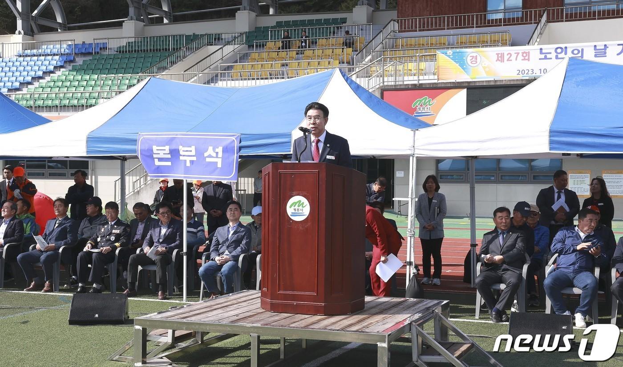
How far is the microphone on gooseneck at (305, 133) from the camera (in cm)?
475.4
